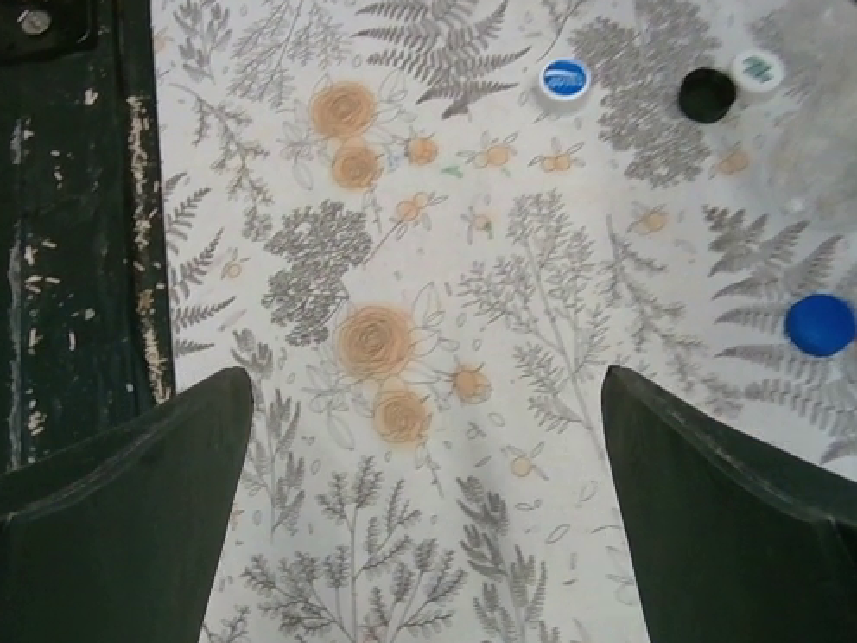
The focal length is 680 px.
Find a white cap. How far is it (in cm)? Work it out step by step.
Position in the image: (755, 71)
Edges: (736, 84), (781, 61)
Size in pixels = sqrt((781 - 736)**2 + (84 - 61)**2) = 51 px
Actual size ~ 2.9 cm
Distance = focal length * actual size / size in pixels = 680 * 2.9 / 51 = 38.7 cm
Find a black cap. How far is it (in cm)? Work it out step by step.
Position in the image: (705, 97)
Edges: (698, 122), (716, 69)
Size in pixels = sqrt((716 - 698)**2 + (122 - 69)**2) = 56 px
Actual size ~ 3.2 cm
Distance = focal length * actual size / size in pixels = 680 * 3.2 / 56 = 38.9 cm
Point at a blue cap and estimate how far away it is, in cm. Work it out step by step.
Position in the image: (821, 322)
Edges: (793, 343), (849, 306)
Size in pixels = sqrt((849 - 793)**2 + (343 - 306)**2) = 67 px
Actual size ~ 3.3 cm
Distance = focal length * actual size / size in pixels = 680 * 3.3 / 67 = 33.5 cm
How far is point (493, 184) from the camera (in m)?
0.382
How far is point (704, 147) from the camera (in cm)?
37.8
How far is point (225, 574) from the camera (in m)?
0.324
